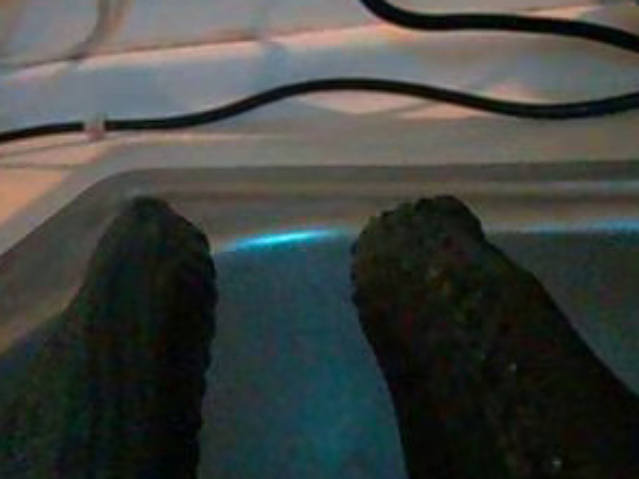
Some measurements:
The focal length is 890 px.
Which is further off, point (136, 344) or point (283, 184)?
Point (283, 184)

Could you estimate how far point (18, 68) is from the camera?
Around 46.1 cm

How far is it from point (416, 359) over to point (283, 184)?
Around 26.5 cm

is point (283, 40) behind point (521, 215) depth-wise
Yes

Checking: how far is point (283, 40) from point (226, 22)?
Around 3.1 cm

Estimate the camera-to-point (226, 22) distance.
Around 40.6 cm

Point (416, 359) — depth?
Around 8.2 cm

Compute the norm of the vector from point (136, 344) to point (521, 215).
Around 23.6 cm

